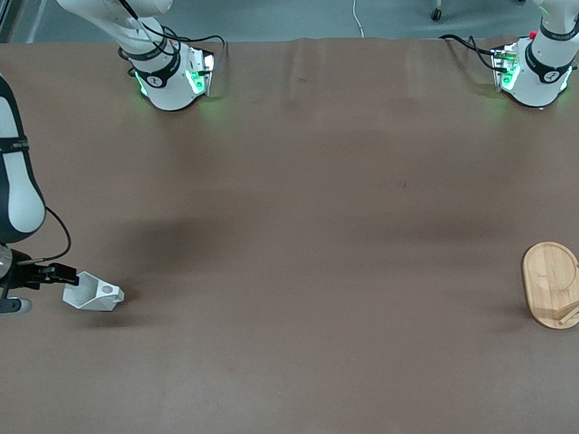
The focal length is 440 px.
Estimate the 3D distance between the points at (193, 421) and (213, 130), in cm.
78.8
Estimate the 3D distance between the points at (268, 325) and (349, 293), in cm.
21.4
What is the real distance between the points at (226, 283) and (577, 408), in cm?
87.9
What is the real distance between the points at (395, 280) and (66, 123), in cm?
106.5
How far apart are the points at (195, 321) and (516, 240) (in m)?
0.838
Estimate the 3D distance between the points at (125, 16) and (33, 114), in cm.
50.2
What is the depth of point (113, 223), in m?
1.183
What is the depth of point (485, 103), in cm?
129.5
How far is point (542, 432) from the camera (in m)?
0.978
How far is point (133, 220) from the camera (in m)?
1.184
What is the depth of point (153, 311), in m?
1.094
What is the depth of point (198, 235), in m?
1.163
